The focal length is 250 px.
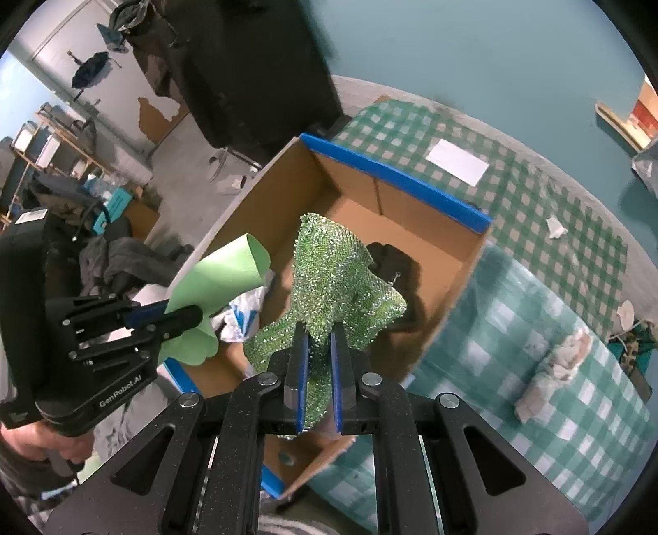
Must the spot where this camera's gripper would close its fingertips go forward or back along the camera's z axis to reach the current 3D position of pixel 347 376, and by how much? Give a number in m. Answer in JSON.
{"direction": "back", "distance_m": 0.048}

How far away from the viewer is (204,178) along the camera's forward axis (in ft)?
5.135

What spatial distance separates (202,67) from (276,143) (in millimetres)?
484

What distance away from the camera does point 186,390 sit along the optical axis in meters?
0.209

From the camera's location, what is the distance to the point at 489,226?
0.169 m

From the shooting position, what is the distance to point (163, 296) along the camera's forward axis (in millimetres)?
851

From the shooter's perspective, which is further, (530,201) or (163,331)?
(530,201)

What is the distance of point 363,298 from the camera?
0.439ft

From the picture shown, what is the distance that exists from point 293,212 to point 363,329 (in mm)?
234

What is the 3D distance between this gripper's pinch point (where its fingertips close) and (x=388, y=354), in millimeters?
169

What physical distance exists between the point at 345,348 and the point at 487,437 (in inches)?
2.56

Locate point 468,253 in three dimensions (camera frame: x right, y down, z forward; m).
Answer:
(0.161, -0.014, 0.239)

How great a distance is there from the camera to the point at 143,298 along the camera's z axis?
2.592ft

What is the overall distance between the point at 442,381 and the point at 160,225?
75.27 inches

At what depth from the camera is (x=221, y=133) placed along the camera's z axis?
3.080 ft

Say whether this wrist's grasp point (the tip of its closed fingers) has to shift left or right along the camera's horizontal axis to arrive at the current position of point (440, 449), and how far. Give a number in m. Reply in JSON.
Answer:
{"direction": "right", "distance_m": 0.034}

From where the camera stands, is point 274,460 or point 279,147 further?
point 279,147

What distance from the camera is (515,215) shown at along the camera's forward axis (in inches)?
21.63

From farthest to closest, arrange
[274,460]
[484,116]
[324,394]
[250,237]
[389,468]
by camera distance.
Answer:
1. [484,116]
2. [274,460]
3. [250,237]
4. [324,394]
5. [389,468]

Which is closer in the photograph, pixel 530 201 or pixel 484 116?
pixel 530 201

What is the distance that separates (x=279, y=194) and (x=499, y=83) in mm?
730

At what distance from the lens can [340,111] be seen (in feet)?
3.612

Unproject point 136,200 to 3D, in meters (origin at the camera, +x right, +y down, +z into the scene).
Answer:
(-1.287, -0.464, 1.414)

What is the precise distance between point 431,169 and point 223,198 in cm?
118.5

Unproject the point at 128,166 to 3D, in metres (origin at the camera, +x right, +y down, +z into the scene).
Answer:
(-1.652, -0.862, 1.618)

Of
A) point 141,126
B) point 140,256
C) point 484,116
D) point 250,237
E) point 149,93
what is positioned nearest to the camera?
point 250,237

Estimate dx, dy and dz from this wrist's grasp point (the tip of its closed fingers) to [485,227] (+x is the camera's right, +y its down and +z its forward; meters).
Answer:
(0.140, -0.069, 0.050)
